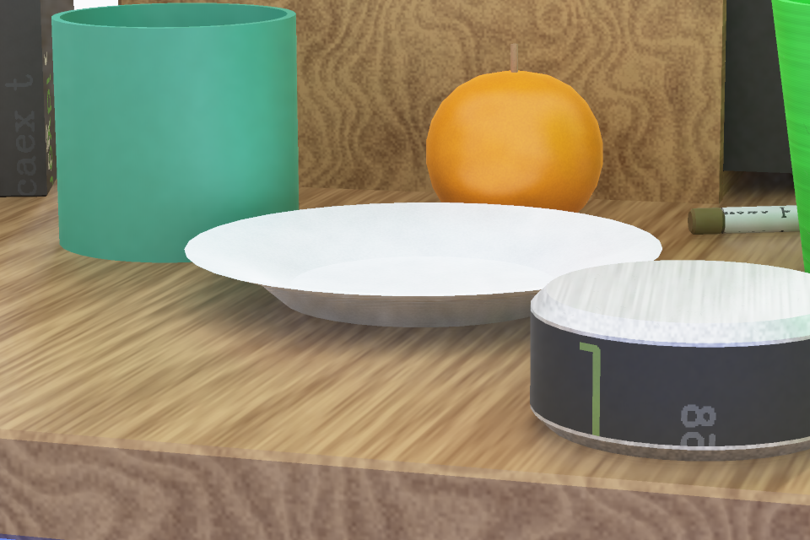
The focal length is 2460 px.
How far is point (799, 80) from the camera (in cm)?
79.5
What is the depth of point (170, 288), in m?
0.809
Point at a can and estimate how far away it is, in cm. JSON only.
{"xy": [675, 359], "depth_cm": 60.0}
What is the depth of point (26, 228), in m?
0.915
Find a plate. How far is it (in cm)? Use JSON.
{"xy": [415, 259], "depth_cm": 83.4}
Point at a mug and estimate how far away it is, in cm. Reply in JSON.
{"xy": [171, 124], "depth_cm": 84.1}
